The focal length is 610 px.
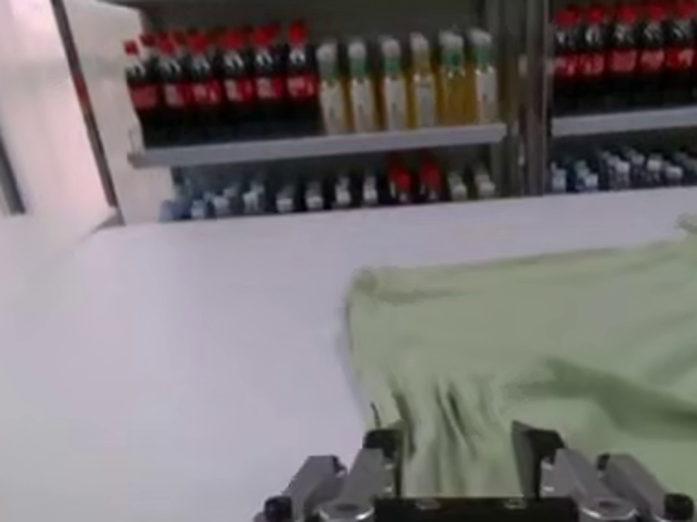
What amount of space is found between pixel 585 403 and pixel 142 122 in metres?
1.36

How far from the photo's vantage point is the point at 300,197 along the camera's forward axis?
1.61 metres

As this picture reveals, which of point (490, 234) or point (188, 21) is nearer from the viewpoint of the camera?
point (490, 234)

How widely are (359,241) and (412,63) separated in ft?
3.03

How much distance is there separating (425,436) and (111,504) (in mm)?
164

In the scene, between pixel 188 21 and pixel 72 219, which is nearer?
pixel 72 219

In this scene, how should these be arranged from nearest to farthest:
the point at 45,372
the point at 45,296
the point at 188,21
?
1. the point at 45,372
2. the point at 45,296
3. the point at 188,21

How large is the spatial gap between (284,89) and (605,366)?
1.22 m

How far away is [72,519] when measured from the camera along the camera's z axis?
1.014ft

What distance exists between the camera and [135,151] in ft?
4.89

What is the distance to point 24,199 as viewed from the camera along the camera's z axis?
2.31 m

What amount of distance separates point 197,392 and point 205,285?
6.63 inches

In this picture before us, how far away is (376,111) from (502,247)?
3.115 feet

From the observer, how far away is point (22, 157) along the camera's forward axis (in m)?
2.26

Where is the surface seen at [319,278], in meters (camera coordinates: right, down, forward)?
(-0.024, 0.016, 0.543)

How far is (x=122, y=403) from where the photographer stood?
40.0 cm

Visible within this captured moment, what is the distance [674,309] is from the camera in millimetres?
417

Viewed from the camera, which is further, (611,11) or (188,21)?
(188,21)

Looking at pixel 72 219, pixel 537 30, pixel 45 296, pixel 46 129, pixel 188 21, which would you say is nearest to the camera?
pixel 45 296

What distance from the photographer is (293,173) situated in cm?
173.4

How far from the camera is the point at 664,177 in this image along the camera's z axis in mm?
1459

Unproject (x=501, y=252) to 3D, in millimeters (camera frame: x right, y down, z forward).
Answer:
(142, -8, 551)

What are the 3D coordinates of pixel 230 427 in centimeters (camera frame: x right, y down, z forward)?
(-6.8, 9.9, 36.4)
